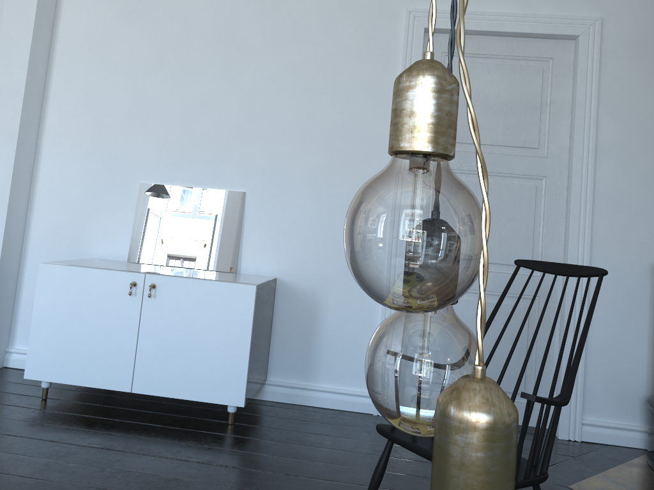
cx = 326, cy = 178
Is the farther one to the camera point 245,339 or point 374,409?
point 374,409

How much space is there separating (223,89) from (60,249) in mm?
1471

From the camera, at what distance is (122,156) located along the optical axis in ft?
11.9

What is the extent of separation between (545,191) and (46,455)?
291 centimetres

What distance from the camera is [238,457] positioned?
2.52 meters

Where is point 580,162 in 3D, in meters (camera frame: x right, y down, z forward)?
(1.49, -0.09, 3.31)

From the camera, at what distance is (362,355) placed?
3.35 meters

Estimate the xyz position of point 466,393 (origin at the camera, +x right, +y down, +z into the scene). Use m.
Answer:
(0.06, 0.09, 0.24)

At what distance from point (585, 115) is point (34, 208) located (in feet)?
11.5

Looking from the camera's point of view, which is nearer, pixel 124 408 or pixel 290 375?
pixel 124 408

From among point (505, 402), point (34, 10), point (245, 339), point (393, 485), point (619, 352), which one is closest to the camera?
point (505, 402)

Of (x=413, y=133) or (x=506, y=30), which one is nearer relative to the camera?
(x=413, y=133)

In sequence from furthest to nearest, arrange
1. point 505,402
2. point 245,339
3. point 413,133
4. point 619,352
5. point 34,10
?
point 34,10
point 619,352
point 245,339
point 413,133
point 505,402

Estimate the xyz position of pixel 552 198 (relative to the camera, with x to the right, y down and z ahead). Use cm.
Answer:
(135, 12, 338)

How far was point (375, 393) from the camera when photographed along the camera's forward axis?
34 cm

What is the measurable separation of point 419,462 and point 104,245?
2275 millimetres

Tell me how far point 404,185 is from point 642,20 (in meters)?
3.75

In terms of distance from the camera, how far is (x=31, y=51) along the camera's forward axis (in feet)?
11.8

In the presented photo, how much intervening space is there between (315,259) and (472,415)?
10.6ft

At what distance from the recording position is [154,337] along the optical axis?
293 cm

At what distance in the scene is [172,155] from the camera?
3607 millimetres

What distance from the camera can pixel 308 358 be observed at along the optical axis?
11.1 ft

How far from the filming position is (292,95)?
356 cm
